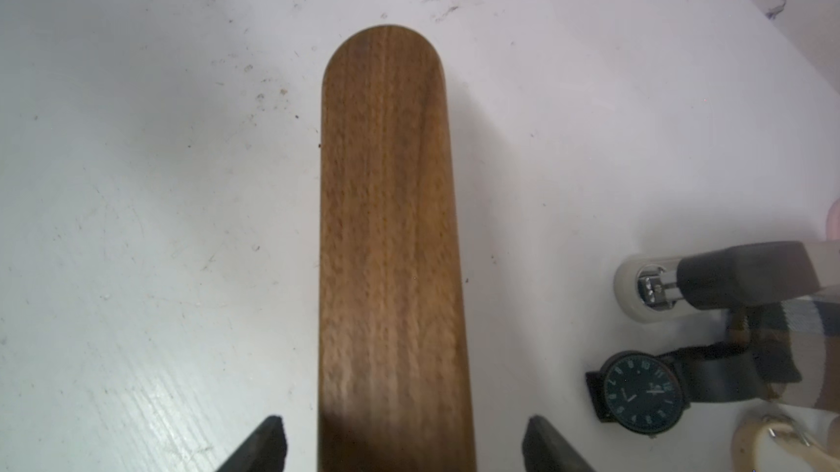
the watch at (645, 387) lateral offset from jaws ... right by 0.135 m
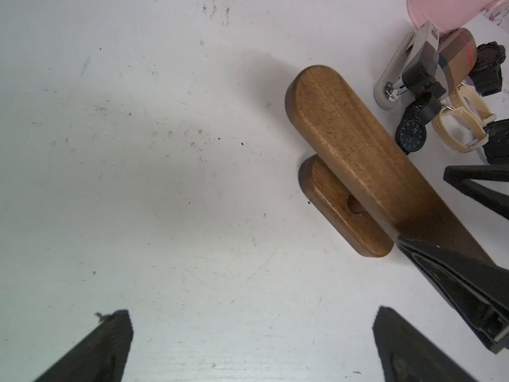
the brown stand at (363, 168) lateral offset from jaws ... right by 0.084 m
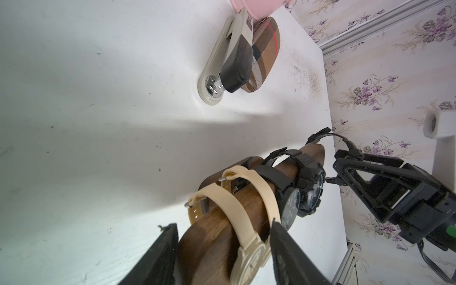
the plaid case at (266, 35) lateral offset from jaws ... right by 0.068 m
